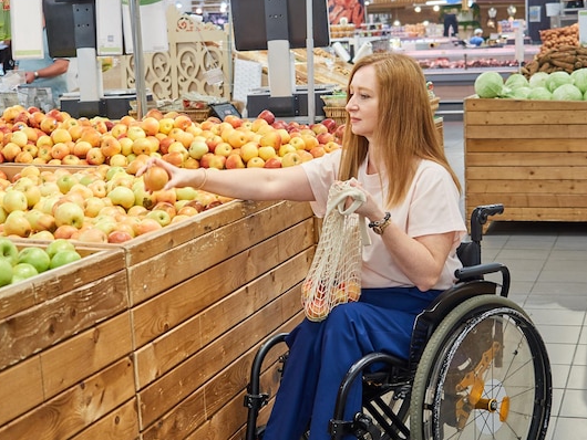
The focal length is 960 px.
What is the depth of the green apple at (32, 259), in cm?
239.1
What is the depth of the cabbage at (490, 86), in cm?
671.9
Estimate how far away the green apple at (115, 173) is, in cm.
354.7
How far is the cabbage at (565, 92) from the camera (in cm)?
668.4
